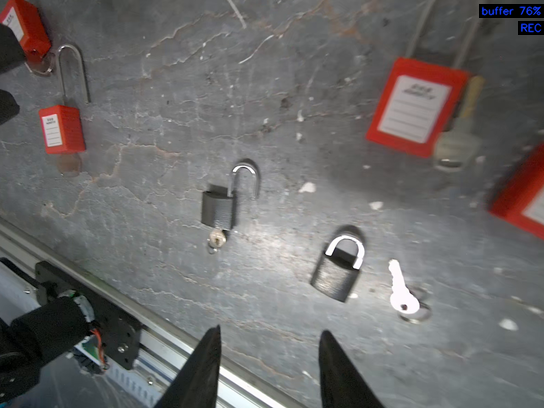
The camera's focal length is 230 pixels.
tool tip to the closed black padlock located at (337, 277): 0.101 m.
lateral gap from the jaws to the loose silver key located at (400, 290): Right by 0.101 m.
